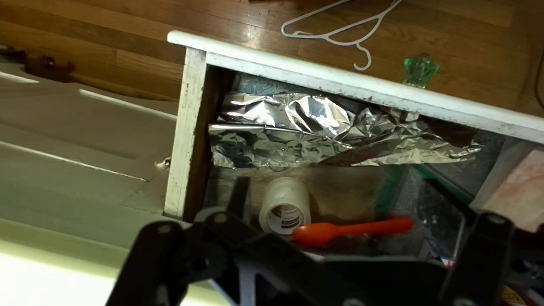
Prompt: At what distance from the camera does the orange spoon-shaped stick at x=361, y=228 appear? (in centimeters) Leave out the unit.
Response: 37.8

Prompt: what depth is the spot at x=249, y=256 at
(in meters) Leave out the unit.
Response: 0.090

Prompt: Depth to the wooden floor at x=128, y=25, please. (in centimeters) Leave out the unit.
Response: 104.9

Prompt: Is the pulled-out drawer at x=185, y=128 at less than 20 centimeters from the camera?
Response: no

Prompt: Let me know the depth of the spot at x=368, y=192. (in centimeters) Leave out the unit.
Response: 38.0

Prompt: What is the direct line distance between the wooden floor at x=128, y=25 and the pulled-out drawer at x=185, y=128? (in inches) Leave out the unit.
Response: 37.2

